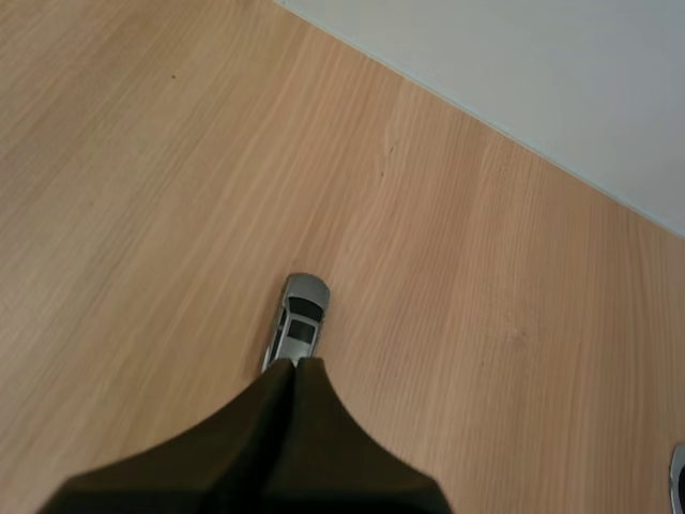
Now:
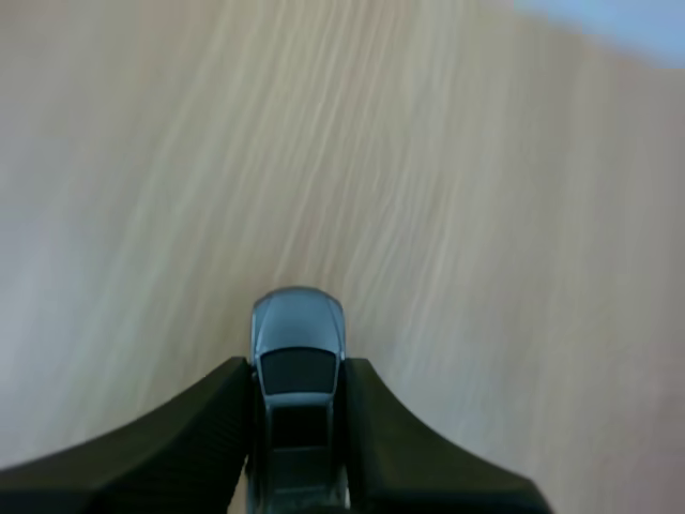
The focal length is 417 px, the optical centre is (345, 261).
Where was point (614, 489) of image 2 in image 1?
[485, 381]
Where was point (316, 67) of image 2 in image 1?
[334, 124]
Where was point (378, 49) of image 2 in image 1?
[369, 120]
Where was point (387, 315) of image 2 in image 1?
[364, 263]
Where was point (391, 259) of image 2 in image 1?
[368, 234]
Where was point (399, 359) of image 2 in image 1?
[369, 288]
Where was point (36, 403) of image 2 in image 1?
[165, 277]
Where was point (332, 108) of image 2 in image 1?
[341, 147]
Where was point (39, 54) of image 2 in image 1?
[182, 91]
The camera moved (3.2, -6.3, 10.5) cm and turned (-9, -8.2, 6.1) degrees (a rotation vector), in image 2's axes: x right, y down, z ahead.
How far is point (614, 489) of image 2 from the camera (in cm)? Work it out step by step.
In image 1: (485, 381)
Lens distortion: small
With the camera's turn undone = (485, 381) rotated by (9, 8.2, -6.1) degrees = (559, 299)
Parallax in y = 299 - 489 = -190 px
Pixels from centre = 299 - 261 = 38 px
Depth = (focal length * move down - pixels from centre * move ahead) / parallax = (417 * (-6.3) - 38 * 10.5) / (-190) = (-2627.1 - 399) / (-190) = -3026.1 / (-190) = 15.9 cm
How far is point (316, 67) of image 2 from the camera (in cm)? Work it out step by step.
In image 1: (334, 124)
Lens distortion: small
With the camera's turn undone = (334, 124) rotated by (9, 8.2, -6.1) degrees = (376, 45)
Parallax in x = 376 - 316 = 60 px
Pixels from centre = 376 - 345 = 31 px
Depth = (focal length * move right - pixels from centre * move ahead) / parallax = (417 * 3.2 - 31 * 10.5) / 60 = (1334.4 - 325.5) / 60 = 1008.9 / 60 = 16.8 cm
